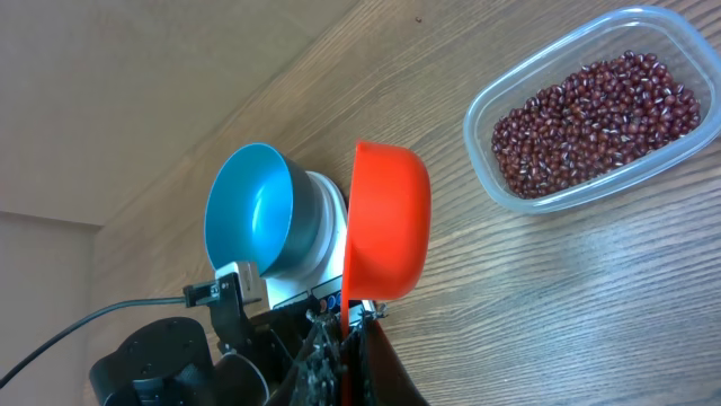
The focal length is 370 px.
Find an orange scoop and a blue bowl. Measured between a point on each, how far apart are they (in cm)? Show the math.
Orange scoop: pixel (389, 212), depth ≈ 8.2 cm
Blue bowl: pixel (264, 199), depth ≈ 49.7 cm
Gap in the image plane ≈ 13.4 cm
Depth gap = 49.7 - 8.2 = 41.5 cm
Distance = √(gap in the image plane² + depth gap²) = √(13.4² + 41.5²) = 43.6 cm
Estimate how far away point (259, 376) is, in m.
0.314
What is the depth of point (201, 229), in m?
0.670
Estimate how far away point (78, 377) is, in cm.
87.0
